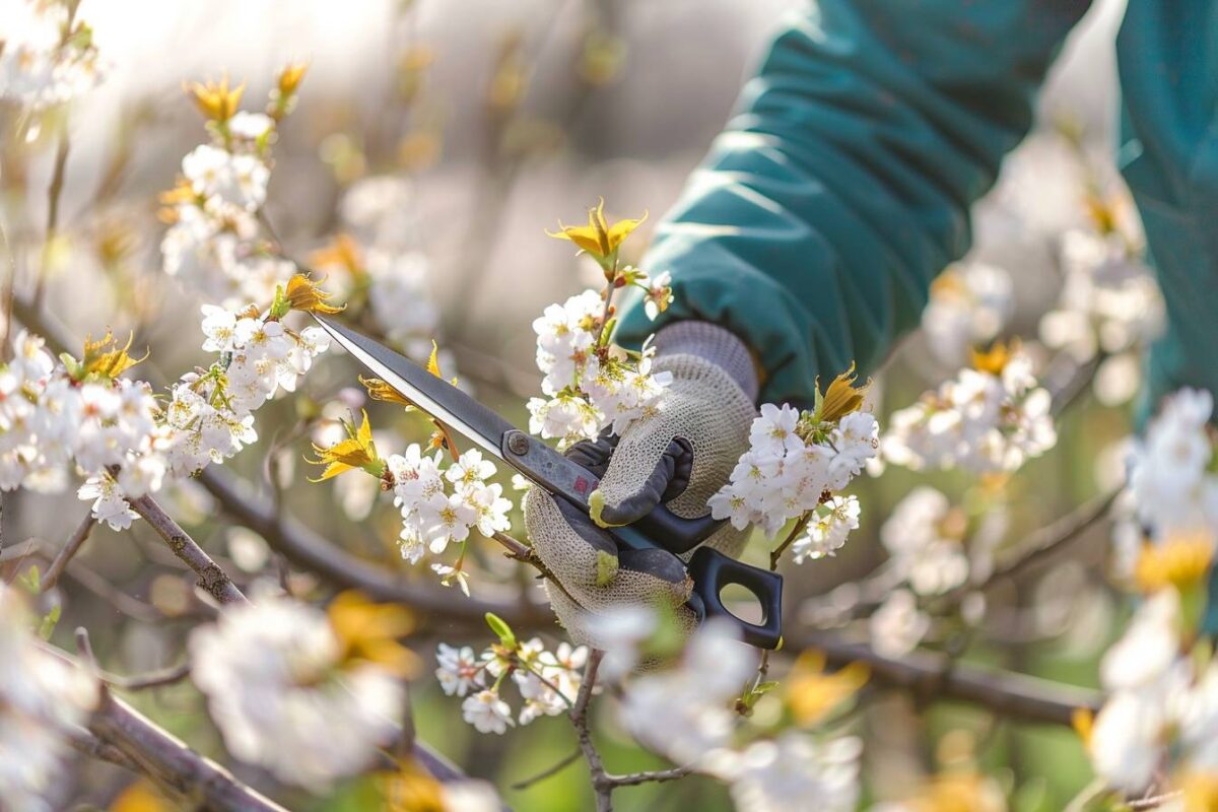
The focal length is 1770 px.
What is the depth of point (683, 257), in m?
0.832
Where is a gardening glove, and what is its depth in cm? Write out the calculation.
Location: (651, 480)
Edges: (567, 630), (733, 336)
Span in pixels = √((733 - 567)² + (630 - 336)²) = 338 px
Real span ≈ 14.1 cm
Depth = focal length · real span / span in pixels = 1770 · 14.1 / 338 = 73.8 cm
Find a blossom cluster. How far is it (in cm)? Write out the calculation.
Location: (589, 349)
Edges: (579, 440), (603, 203)
Span in pixels = √((603 - 579)² + (440 - 203)²) = 238 px
Real span ≈ 9.5 cm
Depth = focal length · real span / span in pixels = 1770 · 9.5 / 238 = 70.7 cm
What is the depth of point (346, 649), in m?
0.524
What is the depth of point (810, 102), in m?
0.932
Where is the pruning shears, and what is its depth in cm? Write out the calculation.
Location: (578, 486)
Edges: (315, 315), (779, 617)
Span in pixels = √((779 - 315)² + (617 - 315)²) = 554 px
Real span ≈ 22.7 cm
Depth = focal length · real span / span in pixels = 1770 · 22.7 / 554 = 72.5 cm
